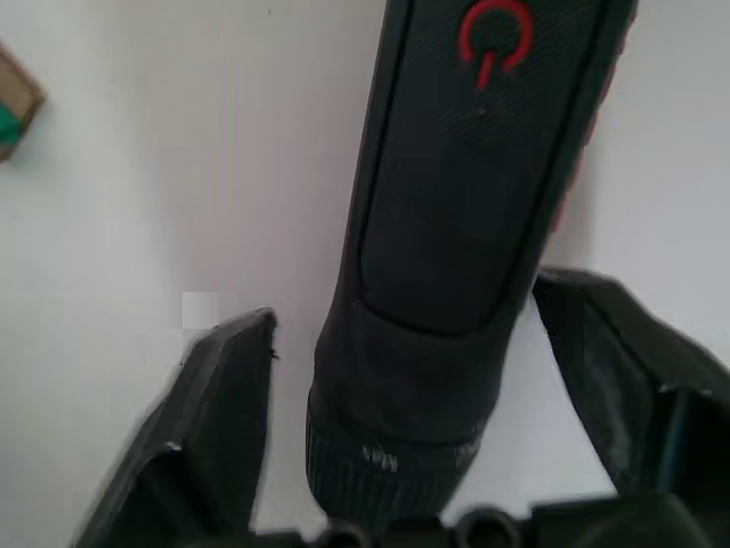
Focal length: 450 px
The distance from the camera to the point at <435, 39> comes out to 0.068 m.
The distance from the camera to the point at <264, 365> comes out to 0.098 m.
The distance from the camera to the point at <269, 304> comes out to 0.114 m.
